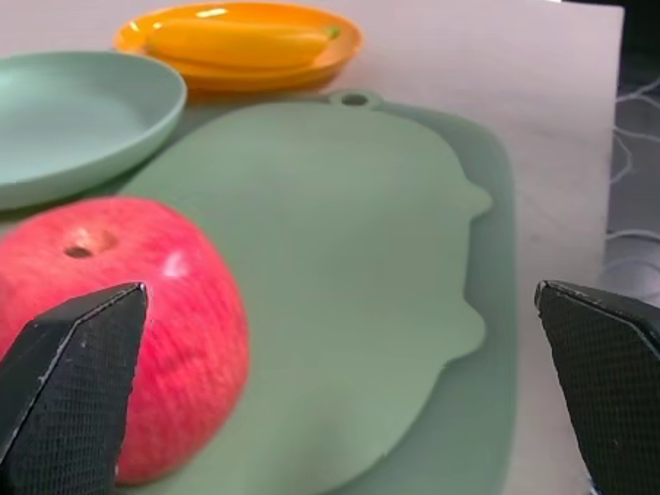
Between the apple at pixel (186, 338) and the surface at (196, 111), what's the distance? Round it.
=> 0.26 metres.
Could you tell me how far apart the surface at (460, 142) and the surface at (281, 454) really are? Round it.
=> 0.24 metres.
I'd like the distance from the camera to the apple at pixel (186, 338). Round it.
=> 0.14 metres.
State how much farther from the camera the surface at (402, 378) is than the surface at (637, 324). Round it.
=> 0.12 metres.
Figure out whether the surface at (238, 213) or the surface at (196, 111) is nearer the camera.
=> The surface at (238, 213).
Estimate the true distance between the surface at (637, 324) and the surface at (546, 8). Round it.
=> 0.67 metres.
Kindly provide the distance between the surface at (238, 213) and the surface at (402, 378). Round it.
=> 0.12 metres.
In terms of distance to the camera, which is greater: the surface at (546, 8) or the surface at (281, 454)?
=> The surface at (546, 8).
